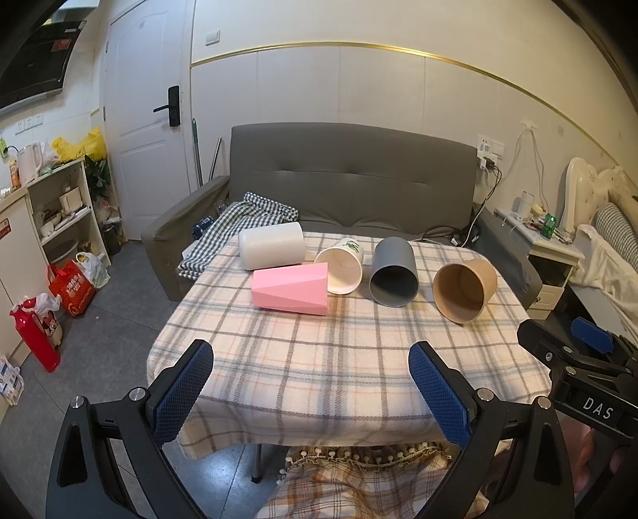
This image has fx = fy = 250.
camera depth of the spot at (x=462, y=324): 30.3 centimeters
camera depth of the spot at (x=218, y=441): 24.1 centimeters
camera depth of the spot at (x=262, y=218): 91.5 centimeters
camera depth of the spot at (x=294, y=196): 106.1 centimeters
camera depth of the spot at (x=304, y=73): 85.4 centimeters
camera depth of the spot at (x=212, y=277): 38.7 centimeters
